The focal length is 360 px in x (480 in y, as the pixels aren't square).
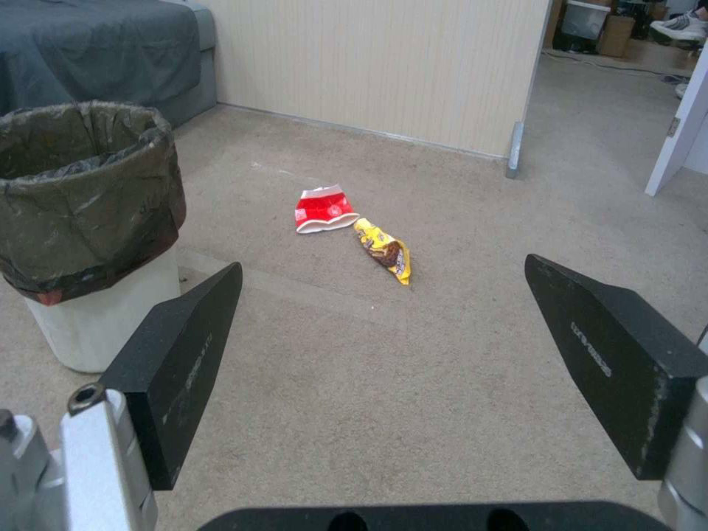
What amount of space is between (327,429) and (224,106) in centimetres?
134.4

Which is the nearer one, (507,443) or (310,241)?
(507,443)

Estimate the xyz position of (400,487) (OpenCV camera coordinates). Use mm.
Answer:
(63, 229, 496)

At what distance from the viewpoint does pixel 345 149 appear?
1318 millimetres

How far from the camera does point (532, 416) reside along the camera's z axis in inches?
23.05

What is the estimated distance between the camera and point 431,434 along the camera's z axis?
0.56m

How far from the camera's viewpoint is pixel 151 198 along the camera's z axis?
53.5 centimetres

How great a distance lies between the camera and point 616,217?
110.7 centimetres

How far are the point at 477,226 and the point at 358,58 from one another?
0.72 meters

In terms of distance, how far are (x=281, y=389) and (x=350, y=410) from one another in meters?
0.12

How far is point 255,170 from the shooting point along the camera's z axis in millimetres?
1144

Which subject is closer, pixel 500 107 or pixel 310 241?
pixel 310 241

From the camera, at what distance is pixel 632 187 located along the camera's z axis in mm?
1273

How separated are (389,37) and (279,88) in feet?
1.59

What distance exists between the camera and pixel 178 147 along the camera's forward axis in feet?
4.07

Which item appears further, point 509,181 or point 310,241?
point 509,181

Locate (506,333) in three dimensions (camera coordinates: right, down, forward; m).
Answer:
(0.302, 0.101, 0.716)

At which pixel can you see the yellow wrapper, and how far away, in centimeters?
(383, 249), 85.2 centimeters
